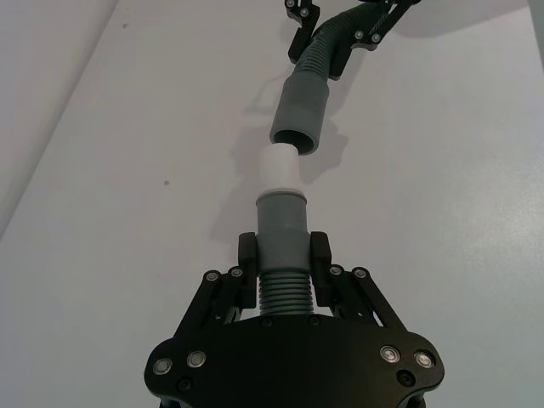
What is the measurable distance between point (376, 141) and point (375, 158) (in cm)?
2.0

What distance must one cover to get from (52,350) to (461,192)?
0.333m

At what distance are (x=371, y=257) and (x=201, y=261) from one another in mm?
129

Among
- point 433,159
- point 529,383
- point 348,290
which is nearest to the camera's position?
point 348,290

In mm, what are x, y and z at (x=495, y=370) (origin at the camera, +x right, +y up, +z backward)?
(135, -99, -199)

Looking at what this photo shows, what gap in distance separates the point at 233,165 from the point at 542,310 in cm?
25.3

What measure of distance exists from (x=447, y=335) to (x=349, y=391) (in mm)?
156

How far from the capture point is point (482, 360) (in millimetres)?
202

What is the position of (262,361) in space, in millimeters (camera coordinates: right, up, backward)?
(-3, -45, -95)

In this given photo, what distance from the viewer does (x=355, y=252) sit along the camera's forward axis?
247 mm

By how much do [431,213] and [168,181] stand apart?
0.737 feet

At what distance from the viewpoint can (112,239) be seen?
28.0 cm

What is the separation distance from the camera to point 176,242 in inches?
10.73

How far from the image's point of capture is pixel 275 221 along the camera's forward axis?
15.9cm

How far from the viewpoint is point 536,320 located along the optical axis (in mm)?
212

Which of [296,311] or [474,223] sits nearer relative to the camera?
[296,311]

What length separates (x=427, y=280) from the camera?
231 mm

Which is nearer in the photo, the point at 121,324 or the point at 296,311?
the point at 296,311

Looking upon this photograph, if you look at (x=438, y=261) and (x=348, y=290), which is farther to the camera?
(x=438, y=261)

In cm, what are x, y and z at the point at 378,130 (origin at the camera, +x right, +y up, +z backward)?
(9.8, 6.8, -30.5)

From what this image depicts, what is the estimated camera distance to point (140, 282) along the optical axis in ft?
0.850

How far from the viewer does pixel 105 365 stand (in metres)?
0.235

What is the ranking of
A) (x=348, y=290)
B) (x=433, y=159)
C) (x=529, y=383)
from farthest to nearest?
(x=433, y=159) > (x=529, y=383) > (x=348, y=290)
